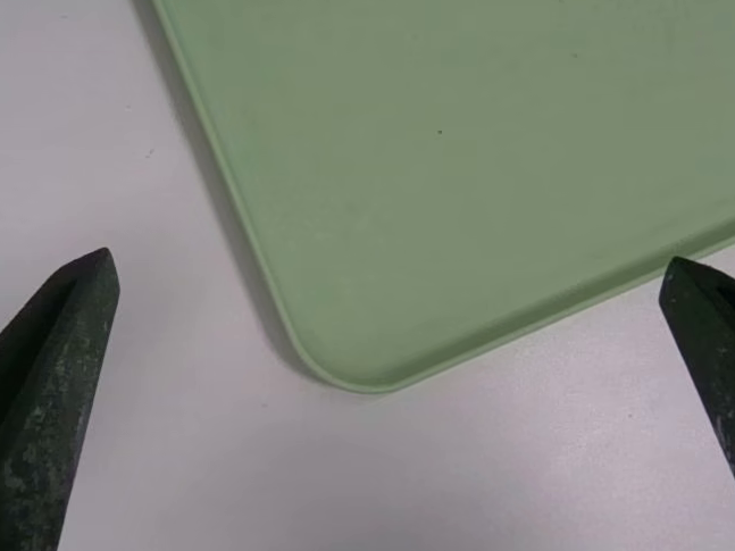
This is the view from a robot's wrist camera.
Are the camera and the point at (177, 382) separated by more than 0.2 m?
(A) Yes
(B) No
(A) Yes
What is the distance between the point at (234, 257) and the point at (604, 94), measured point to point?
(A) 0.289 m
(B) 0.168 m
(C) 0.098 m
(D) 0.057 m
(B) 0.168 m
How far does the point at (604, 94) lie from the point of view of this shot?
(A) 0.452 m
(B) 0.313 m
(B) 0.313 m
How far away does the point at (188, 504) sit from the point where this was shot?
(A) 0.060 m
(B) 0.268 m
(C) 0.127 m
(B) 0.268 m
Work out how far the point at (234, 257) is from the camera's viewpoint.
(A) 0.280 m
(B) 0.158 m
(A) 0.280 m
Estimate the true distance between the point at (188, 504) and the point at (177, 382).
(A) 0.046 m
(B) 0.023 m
(A) 0.046 m
